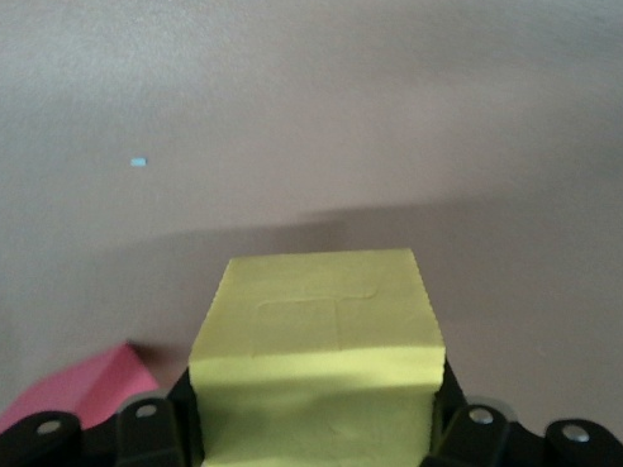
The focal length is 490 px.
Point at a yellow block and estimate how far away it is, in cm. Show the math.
Position in the image: (318, 353)
Edges: (190, 370), (442, 370)
Apparent size = 442 - 190 = 252 px
True size: about 6.7 cm
Distance from the camera = focal length * true size / apparent size = 490 * 6.7 / 252 = 13.0 cm
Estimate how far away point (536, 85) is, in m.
0.211
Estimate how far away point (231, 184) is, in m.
0.221
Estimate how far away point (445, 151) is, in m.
0.219
